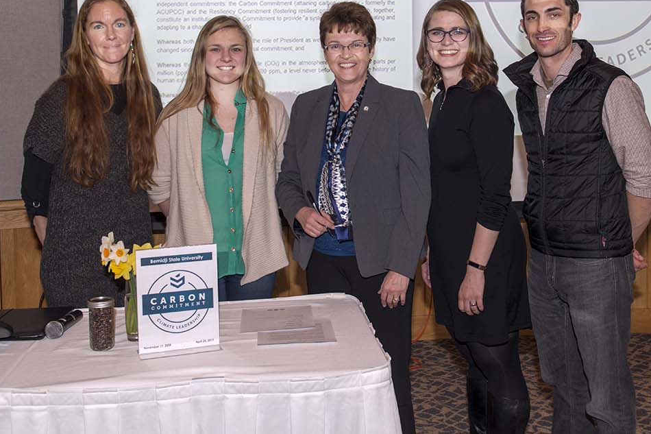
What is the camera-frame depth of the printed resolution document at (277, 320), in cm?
174.5
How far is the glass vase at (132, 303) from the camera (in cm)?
161.6
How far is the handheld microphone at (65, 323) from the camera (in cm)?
165.0
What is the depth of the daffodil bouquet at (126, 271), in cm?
162.5
